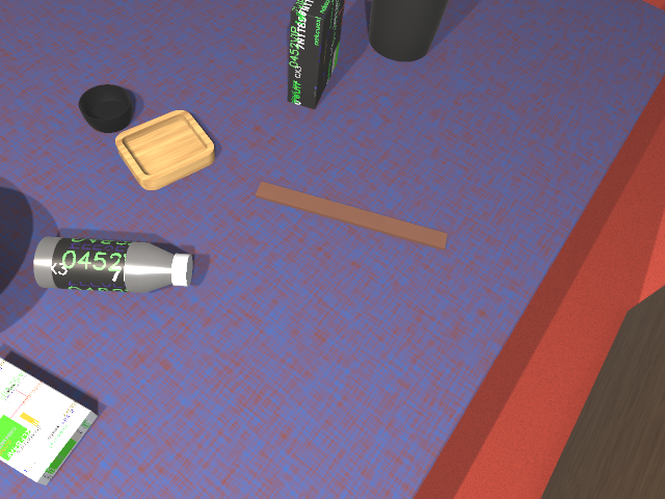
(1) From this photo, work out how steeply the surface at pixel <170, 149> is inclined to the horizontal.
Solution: 0 deg
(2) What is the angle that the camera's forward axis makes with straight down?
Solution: 31 deg
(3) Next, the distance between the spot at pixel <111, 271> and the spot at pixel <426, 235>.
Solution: 31.1 cm
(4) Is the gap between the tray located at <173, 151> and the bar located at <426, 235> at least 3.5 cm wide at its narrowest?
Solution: yes
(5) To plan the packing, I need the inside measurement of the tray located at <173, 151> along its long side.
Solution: 7.4 cm
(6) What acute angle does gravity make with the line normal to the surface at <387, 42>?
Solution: 85 deg
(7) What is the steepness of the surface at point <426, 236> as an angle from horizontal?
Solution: 1 deg
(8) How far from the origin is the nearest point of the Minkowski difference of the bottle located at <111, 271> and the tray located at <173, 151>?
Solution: 8.2 cm
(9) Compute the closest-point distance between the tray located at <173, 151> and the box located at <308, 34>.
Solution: 11.5 cm
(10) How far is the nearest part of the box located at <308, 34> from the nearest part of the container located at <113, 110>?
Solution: 17.8 cm
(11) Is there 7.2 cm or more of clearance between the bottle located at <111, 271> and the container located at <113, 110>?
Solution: yes
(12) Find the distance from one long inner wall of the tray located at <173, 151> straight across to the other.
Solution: 6.2 cm
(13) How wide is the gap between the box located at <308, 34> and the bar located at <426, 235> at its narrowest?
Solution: 12.7 cm
